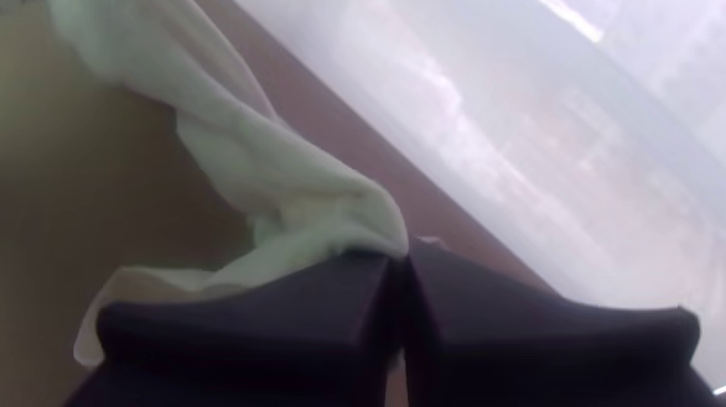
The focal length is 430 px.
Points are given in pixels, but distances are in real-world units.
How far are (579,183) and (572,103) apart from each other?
0.147 m

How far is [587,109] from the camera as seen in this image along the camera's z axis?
0.595 metres

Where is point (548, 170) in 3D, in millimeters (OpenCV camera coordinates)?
(327, -53, 703)

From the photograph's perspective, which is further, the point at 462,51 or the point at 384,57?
the point at 384,57

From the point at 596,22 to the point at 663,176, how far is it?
26.7 centimetres

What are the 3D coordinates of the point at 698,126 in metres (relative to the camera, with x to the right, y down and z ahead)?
(0.486, -0.093, 0.472)

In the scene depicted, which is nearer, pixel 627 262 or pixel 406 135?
pixel 627 262

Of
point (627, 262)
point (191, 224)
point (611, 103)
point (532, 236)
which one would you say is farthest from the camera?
point (532, 236)

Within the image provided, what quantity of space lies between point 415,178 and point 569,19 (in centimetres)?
33.8

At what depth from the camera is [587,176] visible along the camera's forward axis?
0.651 metres

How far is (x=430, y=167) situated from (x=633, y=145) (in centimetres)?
43.3

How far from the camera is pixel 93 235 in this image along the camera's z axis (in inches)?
16.39

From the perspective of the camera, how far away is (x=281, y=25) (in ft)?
3.282

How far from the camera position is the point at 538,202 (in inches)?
29.52

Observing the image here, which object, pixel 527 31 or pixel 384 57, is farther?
pixel 384 57

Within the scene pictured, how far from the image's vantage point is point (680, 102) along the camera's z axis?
47.6cm

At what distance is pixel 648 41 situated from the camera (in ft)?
1.542

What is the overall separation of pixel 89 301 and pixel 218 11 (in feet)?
1.785

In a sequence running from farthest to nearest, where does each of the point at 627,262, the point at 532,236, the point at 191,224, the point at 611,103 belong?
the point at 532,236 → the point at 627,262 → the point at 611,103 → the point at 191,224

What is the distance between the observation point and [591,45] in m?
0.537

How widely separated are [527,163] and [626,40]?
0.967ft

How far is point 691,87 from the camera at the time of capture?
17.84 inches

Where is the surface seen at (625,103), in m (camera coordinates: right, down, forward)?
(0.397, -0.141, 0.545)
